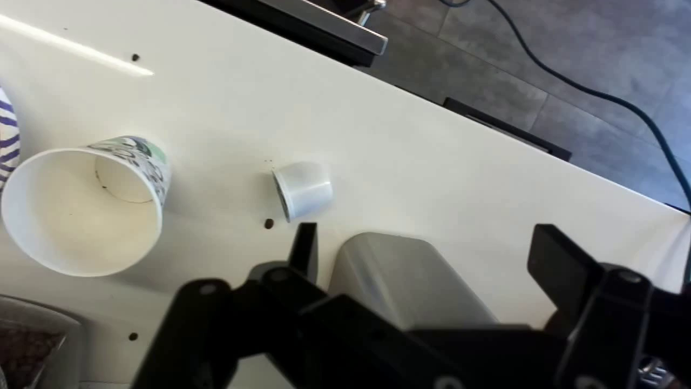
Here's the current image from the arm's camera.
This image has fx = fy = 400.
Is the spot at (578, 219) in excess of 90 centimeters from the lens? no
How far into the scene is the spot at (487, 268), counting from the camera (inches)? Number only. 18.4
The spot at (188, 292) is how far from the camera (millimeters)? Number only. 105
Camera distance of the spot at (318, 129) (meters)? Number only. 0.376
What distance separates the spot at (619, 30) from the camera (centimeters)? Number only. 132.6
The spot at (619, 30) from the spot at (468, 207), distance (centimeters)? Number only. 131.0
